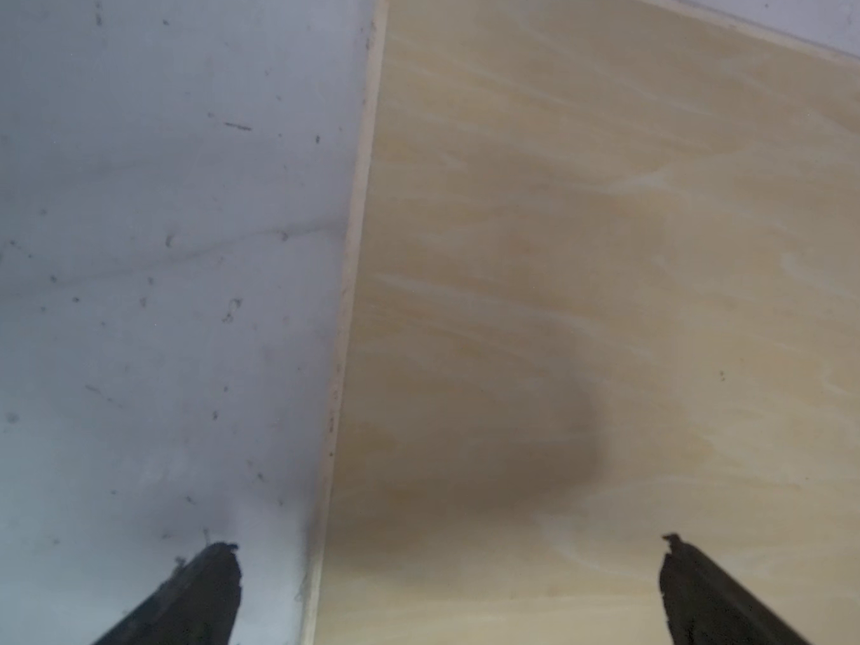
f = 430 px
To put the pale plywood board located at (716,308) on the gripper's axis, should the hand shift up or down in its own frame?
up

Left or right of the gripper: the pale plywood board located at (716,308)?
right

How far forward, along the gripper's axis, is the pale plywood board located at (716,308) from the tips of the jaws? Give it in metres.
about 0.050 metres

